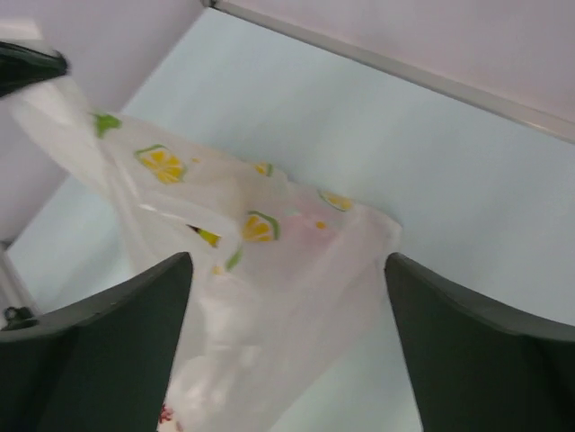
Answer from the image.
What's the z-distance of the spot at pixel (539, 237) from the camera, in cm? 40.0 centimetres
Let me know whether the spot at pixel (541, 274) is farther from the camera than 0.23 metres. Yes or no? yes
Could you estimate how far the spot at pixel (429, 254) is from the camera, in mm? 437 millimetres
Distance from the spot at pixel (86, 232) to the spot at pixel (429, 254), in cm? 62.3 centimetres
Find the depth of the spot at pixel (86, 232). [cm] 68.2 centimetres
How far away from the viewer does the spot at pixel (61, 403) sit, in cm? 6.7 centimetres
